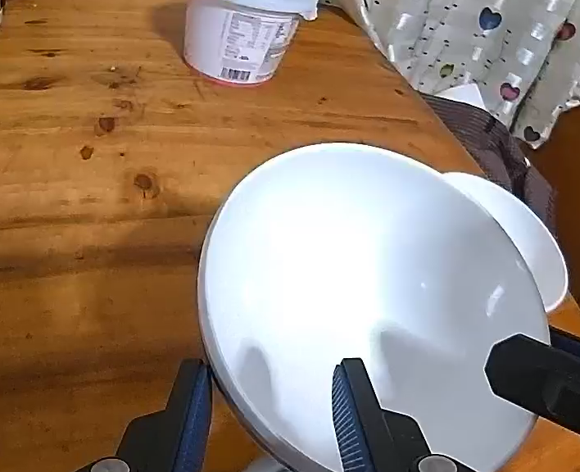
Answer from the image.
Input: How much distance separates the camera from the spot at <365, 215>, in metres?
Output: Relative to the camera, the spot at <365, 215> sits at a depth of 0.175 metres.
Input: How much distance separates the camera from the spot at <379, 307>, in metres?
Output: Relative to the camera, the spot at <379, 307> sits at a depth of 0.181 metres.
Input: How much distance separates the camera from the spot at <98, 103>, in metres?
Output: Relative to the camera, the spot at <98, 103> sits at a depth of 0.359 metres.
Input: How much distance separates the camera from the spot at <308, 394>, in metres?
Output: Relative to the camera, the spot at <308, 394> sits at a depth of 0.150 metres.
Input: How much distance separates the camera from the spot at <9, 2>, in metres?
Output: Relative to the camera, the spot at <9, 2> sits at a depth of 0.433 metres.
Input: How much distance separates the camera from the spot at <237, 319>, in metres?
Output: Relative to the camera, the spot at <237, 319> sits at a depth of 0.138 metres.
